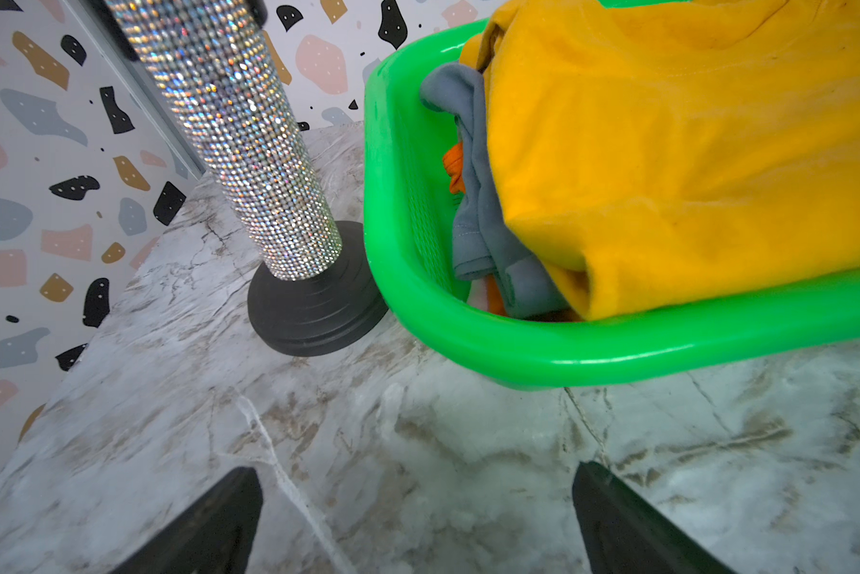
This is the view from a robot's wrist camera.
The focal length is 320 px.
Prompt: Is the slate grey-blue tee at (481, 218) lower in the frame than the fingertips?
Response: no

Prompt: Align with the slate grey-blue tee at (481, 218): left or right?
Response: right

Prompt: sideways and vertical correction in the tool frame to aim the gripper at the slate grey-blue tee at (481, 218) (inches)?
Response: right: 1.3 / up: 1.7

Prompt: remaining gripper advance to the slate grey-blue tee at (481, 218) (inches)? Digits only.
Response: 4.3

